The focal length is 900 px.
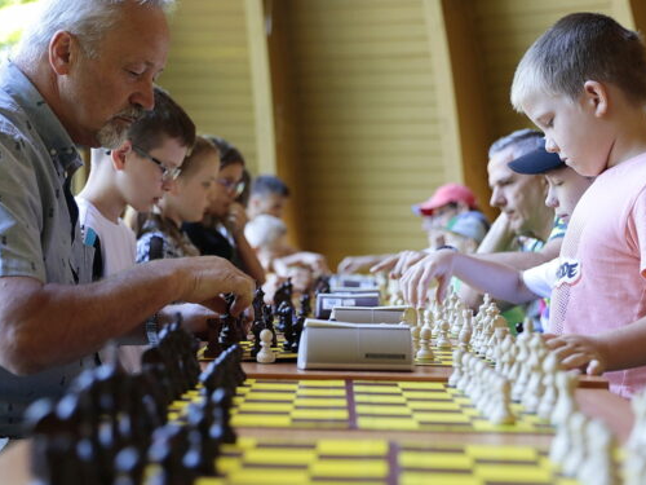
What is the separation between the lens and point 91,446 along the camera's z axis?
1039mm

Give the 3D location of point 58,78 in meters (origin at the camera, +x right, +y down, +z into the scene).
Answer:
(-0.72, -0.45, 2.43)

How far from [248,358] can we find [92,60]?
955mm

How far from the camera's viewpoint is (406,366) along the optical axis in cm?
237

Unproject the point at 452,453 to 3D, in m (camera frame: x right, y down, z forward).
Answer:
(0.21, 0.34, 1.44)

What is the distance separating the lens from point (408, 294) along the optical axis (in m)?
2.97

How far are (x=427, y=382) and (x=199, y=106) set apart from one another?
27.4ft

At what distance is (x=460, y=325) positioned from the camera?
322 centimetres

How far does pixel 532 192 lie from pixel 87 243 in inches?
95.1

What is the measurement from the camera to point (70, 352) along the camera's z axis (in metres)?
1.94

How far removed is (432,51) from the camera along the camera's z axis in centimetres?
961

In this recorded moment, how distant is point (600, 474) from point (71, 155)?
1.79 metres

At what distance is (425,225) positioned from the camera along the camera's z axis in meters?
7.42

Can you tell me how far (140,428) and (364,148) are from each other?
31.3ft

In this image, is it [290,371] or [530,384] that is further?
[290,371]

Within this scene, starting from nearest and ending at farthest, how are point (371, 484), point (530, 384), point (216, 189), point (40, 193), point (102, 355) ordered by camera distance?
point (371, 484), point (530, 384), point (40, 193), point (102, 355), point (216, 189)

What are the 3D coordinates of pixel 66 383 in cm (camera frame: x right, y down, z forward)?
(-65, 36, 227)

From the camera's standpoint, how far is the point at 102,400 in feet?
3.88

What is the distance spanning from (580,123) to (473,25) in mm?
7609

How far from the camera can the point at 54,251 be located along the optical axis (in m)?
2.26

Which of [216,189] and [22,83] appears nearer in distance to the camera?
[22,83]

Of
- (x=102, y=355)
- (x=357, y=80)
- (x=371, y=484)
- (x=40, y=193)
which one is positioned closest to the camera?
(x=371, y=484)
